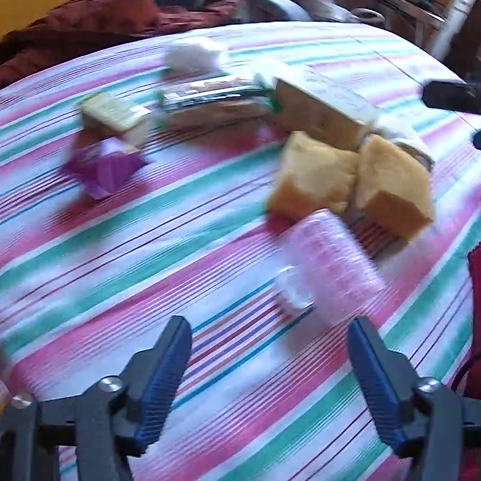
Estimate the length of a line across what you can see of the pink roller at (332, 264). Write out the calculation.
True size ~ 6.1 cm
Edge pixels: (283, 301), (359, 244)
Size in the image = sqrt((359 - 283)**2 + (301 - 244)**2) = 95 px
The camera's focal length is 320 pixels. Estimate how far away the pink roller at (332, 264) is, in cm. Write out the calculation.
Depth = focal length * true size / size in the image = 320 * 6.1 / 95 = 20.5 cm
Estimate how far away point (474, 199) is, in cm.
31.1
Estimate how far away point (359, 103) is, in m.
0.276
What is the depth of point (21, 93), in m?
0.271
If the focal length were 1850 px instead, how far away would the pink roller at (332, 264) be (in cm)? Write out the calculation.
Depth = focal length * true size / size in the image = 1850 * 6.1 / 95 = 118.8 cm
